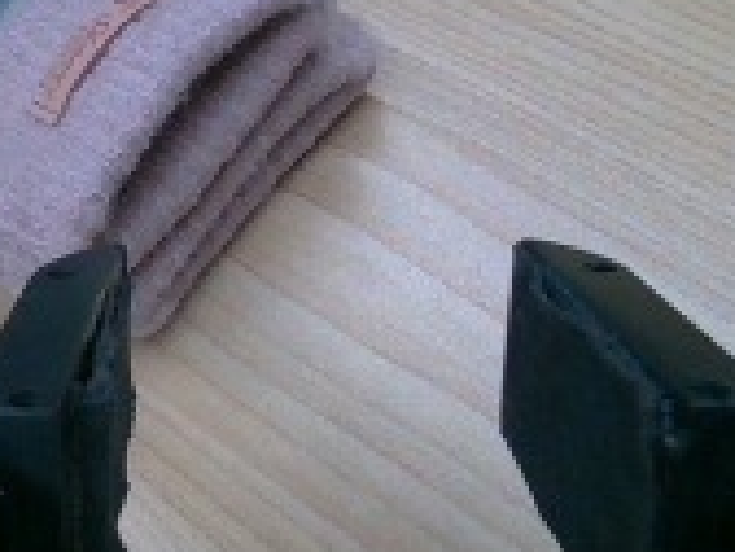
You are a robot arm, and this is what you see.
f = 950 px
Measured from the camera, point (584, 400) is 3.4in away.
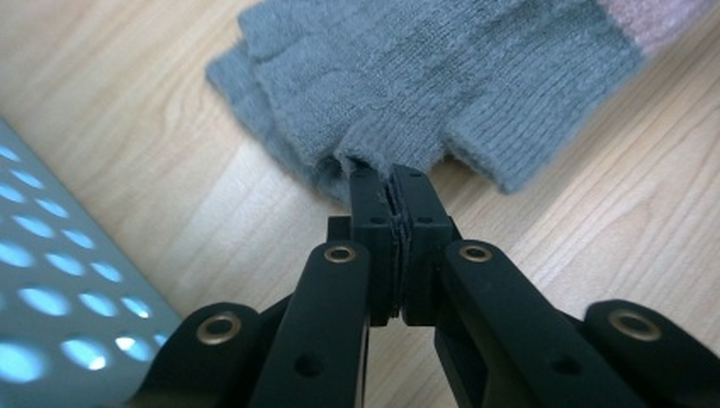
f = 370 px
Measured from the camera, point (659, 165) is 5.0in away.
